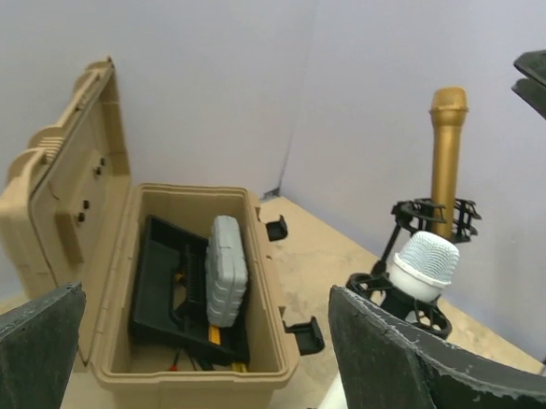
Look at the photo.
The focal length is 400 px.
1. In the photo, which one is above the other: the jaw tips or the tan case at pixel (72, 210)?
The tan case at pixel (72, 210) appears above the jaw tips in the photo.
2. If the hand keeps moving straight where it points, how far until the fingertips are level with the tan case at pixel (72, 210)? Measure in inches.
The tan case at pixel (72, 210) is 10.0 in ahead.
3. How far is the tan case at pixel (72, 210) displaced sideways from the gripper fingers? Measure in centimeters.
Something like 17.8 cm left.
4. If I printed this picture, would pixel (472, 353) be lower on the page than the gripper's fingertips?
Yes.
